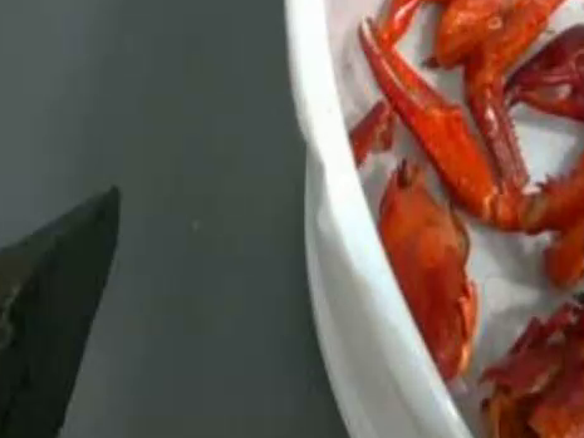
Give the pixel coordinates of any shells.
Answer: 505,85
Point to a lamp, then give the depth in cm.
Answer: No lamp in view, so I can't say.
